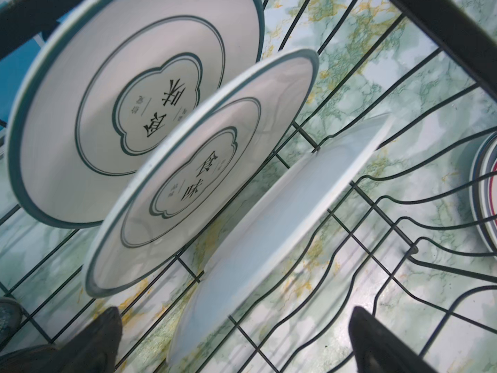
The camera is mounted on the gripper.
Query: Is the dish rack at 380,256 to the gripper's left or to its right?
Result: Right
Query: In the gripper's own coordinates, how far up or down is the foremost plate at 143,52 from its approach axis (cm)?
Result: Up: 9.1cm
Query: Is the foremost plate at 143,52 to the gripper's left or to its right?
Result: Left
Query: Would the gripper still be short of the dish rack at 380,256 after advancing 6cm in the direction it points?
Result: Yes
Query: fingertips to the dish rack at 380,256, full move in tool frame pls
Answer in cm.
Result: Right: 15.9cm; down: 8.9cm; forward: 12.8cm
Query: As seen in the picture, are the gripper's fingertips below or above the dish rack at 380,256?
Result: Below
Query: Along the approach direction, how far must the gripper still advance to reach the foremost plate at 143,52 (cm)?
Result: 6.5cm
